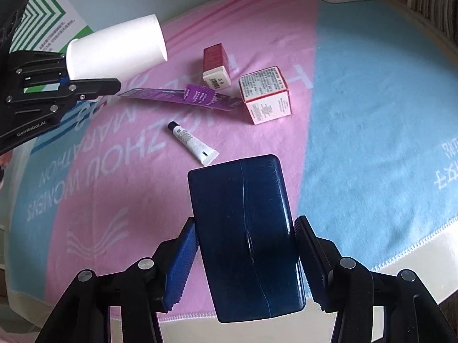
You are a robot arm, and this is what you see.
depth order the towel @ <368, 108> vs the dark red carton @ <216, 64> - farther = the dark red carton
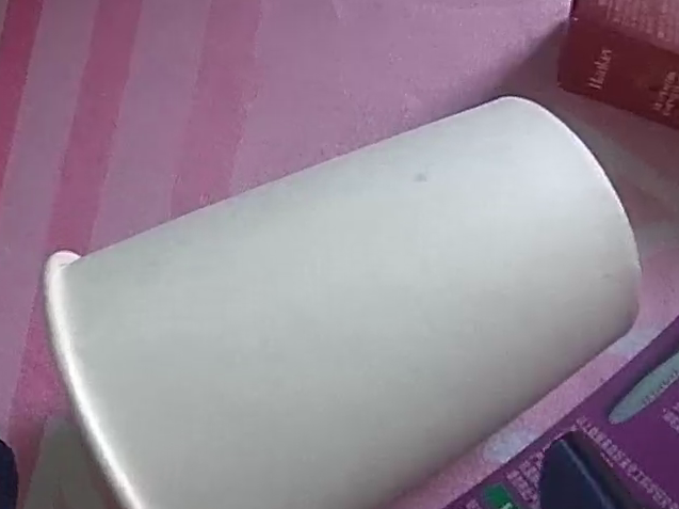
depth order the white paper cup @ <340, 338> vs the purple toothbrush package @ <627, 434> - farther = the purple toothbrush package
